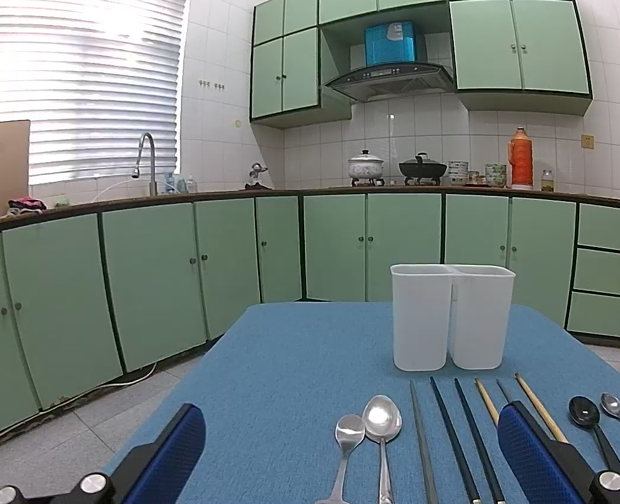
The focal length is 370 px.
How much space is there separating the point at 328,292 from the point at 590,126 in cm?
207.4

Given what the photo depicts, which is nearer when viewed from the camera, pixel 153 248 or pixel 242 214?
pixel 153 248

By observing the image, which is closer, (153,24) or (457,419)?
(457,419)

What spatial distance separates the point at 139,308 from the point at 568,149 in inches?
100.44

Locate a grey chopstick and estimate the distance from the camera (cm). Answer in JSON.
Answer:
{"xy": [427, 473], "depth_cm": 23.1}

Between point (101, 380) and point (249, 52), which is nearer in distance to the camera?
point (101, 380)

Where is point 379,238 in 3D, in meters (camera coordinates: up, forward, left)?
(0.083, 2.101, -0.402)

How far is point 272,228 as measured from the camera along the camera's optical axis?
217.3 cm

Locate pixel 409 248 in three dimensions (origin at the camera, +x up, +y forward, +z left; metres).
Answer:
(0.026, 2.008, -0.557)

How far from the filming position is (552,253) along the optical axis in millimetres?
1545

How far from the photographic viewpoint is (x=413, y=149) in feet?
7.986

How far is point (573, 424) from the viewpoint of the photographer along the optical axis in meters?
0.255

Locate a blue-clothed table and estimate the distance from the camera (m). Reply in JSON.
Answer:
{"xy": [263, 372], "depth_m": 0.430}

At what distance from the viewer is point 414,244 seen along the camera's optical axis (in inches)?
78.11

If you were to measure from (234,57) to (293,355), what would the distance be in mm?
2628

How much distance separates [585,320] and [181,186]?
2452mm

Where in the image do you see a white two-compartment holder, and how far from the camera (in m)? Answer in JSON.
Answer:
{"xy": [451, 317], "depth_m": 0.409}

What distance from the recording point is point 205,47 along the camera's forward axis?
2237mm

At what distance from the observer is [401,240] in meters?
2.026

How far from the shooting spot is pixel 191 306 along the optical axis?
1.667 m
